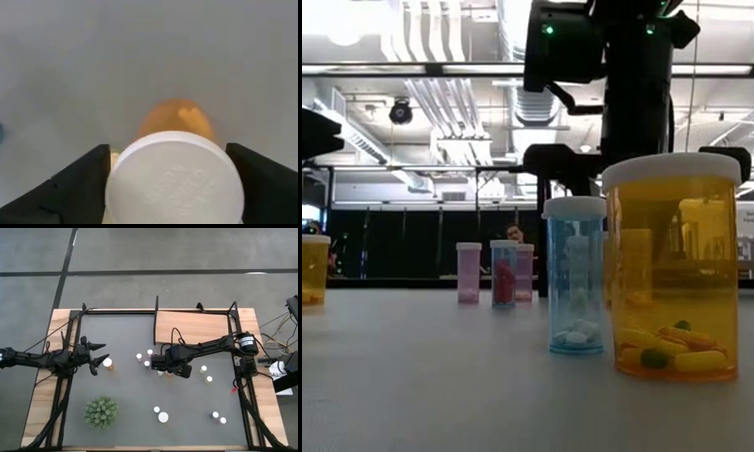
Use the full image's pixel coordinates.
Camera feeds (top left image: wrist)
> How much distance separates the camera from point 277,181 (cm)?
About 7.4 cm from the camera.
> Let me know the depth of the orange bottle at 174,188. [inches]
Close to 3.2 in.
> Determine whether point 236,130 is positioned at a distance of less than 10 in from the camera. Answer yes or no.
yes
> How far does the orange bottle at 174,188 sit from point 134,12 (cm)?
Approximately 9.3 cm.
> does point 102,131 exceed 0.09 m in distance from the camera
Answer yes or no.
yes
